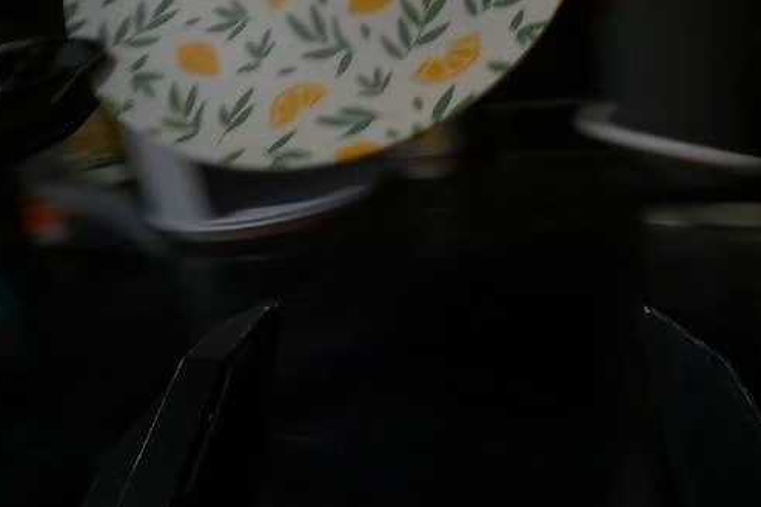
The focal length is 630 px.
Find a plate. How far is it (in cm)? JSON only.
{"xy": [290, 20], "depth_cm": 25.2}
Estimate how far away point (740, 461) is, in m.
0.08
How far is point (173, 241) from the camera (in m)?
0.55
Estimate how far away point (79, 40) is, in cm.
27.1
